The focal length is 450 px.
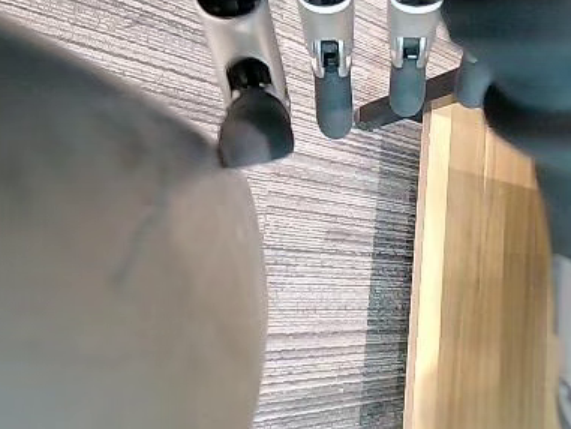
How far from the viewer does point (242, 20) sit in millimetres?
103

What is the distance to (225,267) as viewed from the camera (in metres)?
0.081

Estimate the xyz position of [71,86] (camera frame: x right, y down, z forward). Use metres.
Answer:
(-0.029, -0.018, 0.067)

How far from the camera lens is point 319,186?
47.2cm

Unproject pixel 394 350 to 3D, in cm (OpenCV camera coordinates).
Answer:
(12.8, 15.5, 51.3)

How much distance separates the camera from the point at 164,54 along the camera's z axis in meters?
0.406

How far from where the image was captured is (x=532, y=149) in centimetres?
4.9

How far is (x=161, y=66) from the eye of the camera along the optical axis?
1.330 feet

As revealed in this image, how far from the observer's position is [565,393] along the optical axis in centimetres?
6.3

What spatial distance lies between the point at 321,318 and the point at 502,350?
180mm

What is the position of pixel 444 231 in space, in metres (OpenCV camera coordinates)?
(0.155, 0.017, 0.418)

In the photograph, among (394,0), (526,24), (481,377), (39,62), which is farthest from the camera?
(481,377)

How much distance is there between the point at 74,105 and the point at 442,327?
41.0 centimetres

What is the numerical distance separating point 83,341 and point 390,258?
466 millimetres

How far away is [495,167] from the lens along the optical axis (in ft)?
1.400

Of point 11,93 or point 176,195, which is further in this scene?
point 176,195

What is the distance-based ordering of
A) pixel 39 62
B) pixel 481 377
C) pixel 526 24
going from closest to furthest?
pixel 526 24
pixel 39 62
pixel 481 377

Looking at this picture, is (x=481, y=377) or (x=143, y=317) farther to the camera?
(x=481, y=377)

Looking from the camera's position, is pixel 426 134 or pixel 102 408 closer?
pixel 102 408

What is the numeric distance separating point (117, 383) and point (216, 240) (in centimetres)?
2.7

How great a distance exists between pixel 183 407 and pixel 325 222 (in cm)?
41.3

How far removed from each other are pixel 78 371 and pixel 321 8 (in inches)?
3.64

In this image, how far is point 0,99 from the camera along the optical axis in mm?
53
